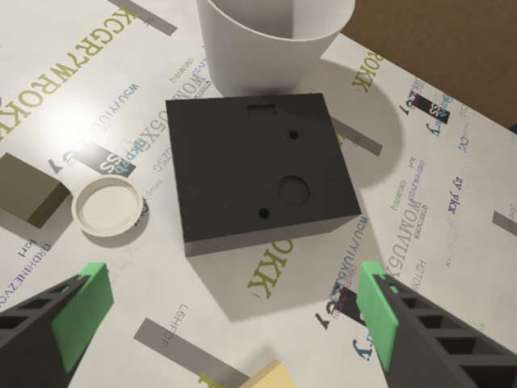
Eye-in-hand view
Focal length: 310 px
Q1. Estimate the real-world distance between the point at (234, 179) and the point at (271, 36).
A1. 12.1 cm

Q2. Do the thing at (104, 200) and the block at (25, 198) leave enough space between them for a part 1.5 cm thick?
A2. No

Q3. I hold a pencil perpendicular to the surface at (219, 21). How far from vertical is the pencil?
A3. 82 degrees

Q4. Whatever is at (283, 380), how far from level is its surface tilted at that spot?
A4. 0 degrees

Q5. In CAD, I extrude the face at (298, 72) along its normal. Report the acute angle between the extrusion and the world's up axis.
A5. 80 degrees

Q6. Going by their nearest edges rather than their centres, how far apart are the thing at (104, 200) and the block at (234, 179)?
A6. 3.2 cm

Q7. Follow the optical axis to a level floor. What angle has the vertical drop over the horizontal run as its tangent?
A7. 66 degrees

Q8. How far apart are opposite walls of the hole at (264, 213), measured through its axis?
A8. 1.0 cm

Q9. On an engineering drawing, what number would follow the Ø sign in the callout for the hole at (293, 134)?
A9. 1.0 cm

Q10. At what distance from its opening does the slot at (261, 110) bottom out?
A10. 0.4 cm

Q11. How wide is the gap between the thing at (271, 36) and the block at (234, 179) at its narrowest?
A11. 1.9 cm

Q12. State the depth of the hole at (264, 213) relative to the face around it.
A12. 1.3 cm

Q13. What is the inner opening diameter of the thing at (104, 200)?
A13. 5.5 cm

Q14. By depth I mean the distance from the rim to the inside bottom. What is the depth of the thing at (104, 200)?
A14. 0.8 cm

